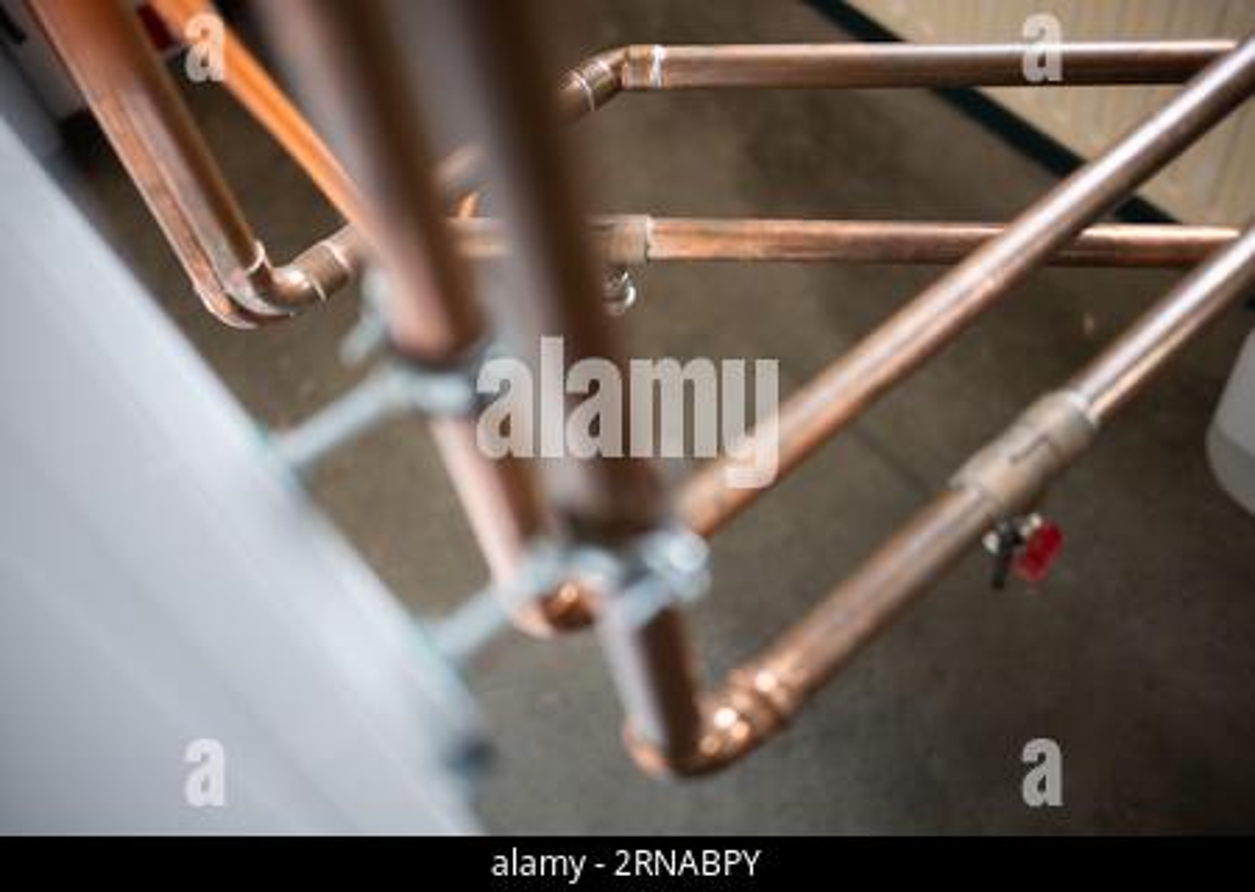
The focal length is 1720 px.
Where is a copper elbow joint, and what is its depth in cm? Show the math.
Position in the image: (723, 726)
Endpoints: (645, 770), (790, 687)
Size in pixels = √((790 − 645)² + (770 − 687)²) = 167 px
Actual size ≈ 6.8 cm
Distance from the camera = focal length × actual size ÷ size in pixels = 1720 × 6.8 ÷ 167 = 70.0 cm
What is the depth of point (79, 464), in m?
0.736
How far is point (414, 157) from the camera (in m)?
0.522
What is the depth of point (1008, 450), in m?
0.716
